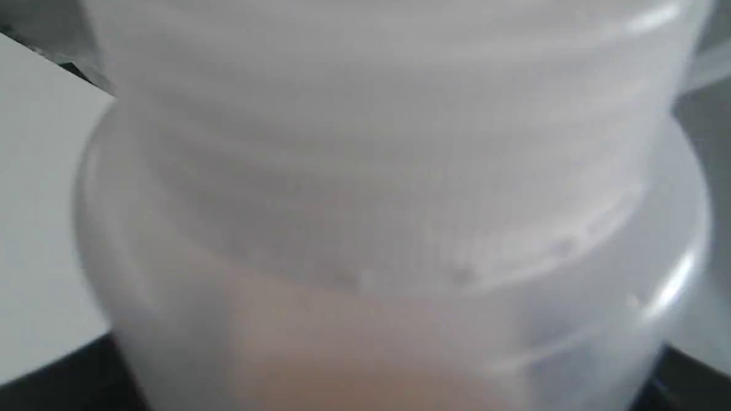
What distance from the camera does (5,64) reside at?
0.73m

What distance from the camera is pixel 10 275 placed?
49.2 centimetres

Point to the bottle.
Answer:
[375,230]

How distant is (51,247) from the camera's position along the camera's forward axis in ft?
1.72

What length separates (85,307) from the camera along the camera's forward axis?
48.7 centimetres

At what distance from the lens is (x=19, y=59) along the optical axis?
0.74m

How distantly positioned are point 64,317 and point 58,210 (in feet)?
0.44

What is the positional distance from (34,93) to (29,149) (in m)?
0.12

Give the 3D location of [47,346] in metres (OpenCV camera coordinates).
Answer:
(-0.255, 0.113, 0.451)

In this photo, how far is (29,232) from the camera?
53.1 centimetres

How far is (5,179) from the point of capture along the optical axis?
57.5 centimetres

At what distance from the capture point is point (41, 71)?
2.414 ft

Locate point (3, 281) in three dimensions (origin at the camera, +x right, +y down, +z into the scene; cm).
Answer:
(-31.3, 6.5, 48.5)
